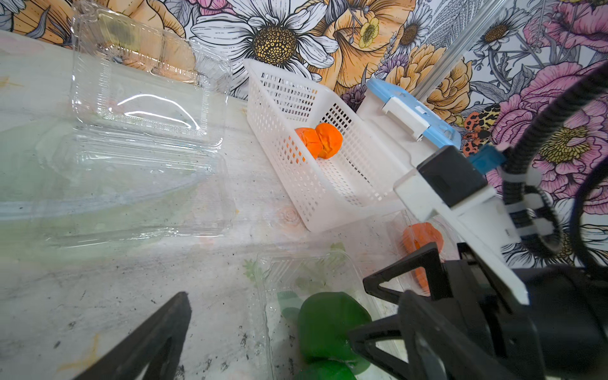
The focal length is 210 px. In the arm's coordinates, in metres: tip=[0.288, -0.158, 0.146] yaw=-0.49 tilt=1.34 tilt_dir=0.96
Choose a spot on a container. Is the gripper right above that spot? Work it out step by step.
Container: at (294, 276)
Spot straight below the gripper: (219, 365)
Error right in the picture ≈ 0.068 m
Error up in the picture ≈ 0.086 m
Picture right, in the arm's axes = (cos(yaw), sin(yaw)) = (cos(-0.49), sin(-0.49)) = (0.882, -0.471)
Picture up, in the arm's axes = (-sin(yaw), cos(yaw)) = (0.471, 0.882)
Move = error right × picture right + error up × picture up = 0.068 × (0.882, -0.471) + 0.086 × (0.471, 0.882) = (0.100, 0.044) m
Goal = tip + move = (0.288, -0.158) + (0.100, 0.044) = (0.388, -0.114) m
Distance to move = √(0.100² + 0.044²) = 0.109 m
Lined up (within 0.02 m)? 0.109 ≥ 0.02, so no
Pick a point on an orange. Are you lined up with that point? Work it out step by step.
Orange: at (330, 136)
Spot straight below the gripper: (219, 365)
Error right in the picture ≈ 0.125 m
Error up in the picture ≈ 0.366 m
Picture right, in the arm's axes = (cos(yaw), sin(yaw)) = (cos(-0.49), sin(-0.49)) = (0.882, -0.471)
Picture up, in the arm's axes = (-sin(yaw), cos(yaw)) = (0.471, 0.882)
Move = error right × picture right + error up × picture up = 0.125 × (0.882, -0.471) + 0.366 × (0.471, 0.882) = (0.283, 0.264) m
Goal = tip + move = (0.288, -0.158) + (0.283, 0.264) = (0.571, 0.106) m
Distance to move = √(0.283² + 0.264²) = 0.387 m
Lined up (within 0.02 m)? 0.387 ≥ 0.02, so no
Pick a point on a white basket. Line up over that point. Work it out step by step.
White basket: at (328, 185)
Spot straight below the gripper: (219, 365)
Error right in the picture ≈ 0.066 m
Error up in the picture ≈ 0.152 m
Picture right, in the arm's axes = (cos(yaw), sin(yaw)) = (cos(-0.49), sin(-0.49)) = (0.882, -0.471)
Picture up, in the arm's axes = (-sin(yaw), cos(yaw)) = (0.471, 0.882)
Move = error right × picture right + error up × picture up = 0.066 × (0.882, -0.471) + 0.152 × (0.471, 0.882) = (0.130, 0.103) m
Goal = tip + move = (0.288, -0.158) + (0.130, 0.103) = (0.418, -0.055) m
Distance to move = √(0.130² + 0.103²) = 0.166 m
Lined up before the move (within 0.02 m)? 0.166 ≥ 0.02, so no
